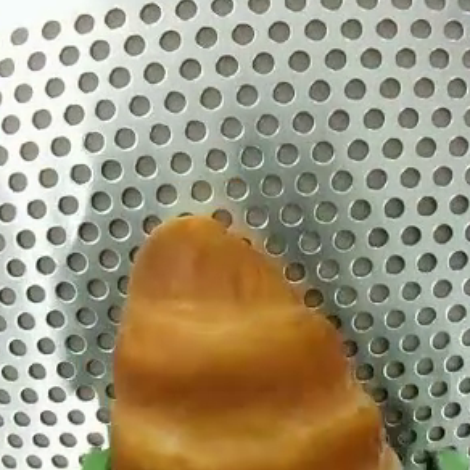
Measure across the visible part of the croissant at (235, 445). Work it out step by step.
True size ~ 5.8 cm
Endpoints: (113, 450), (383, 441)
Size in the image = sqrt((383 - 113)**2 + (450 - 441)**2) = 270 px
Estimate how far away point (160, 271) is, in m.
0.11
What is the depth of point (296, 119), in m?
0.13
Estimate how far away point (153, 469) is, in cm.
11.0
